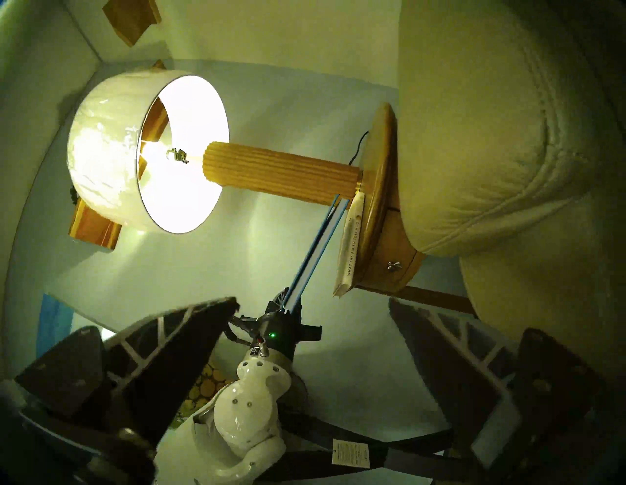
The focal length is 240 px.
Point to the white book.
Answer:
(350, 243)

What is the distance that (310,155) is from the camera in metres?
1.07

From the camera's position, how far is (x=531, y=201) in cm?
10.8

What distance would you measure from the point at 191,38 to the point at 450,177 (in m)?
1.60

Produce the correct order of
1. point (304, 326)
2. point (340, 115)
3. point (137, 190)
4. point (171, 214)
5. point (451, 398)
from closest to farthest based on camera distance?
point (451, 398), point (304, 326), point (137, 190), point (171, 214), point (340, 115)

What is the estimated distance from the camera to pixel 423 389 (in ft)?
2.79

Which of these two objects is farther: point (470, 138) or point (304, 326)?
point (304, 326)

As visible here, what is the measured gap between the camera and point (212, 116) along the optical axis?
30.45 inches

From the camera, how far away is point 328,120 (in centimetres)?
111.7

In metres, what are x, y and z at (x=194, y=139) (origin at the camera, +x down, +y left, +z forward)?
(-0.365, 0.426, 0.840)

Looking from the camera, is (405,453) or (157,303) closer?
(405,453)

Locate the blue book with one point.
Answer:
(315, 250)

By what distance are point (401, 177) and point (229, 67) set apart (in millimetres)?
1417

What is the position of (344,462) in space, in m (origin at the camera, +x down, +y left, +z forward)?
(0.570, -0.088, 0.512)

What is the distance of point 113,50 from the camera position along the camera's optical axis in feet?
3.83

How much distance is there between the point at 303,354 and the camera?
0.88 meters

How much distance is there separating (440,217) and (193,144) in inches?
36.43

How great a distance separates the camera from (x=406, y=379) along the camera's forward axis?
85.8cm

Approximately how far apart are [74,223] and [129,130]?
2.135ft
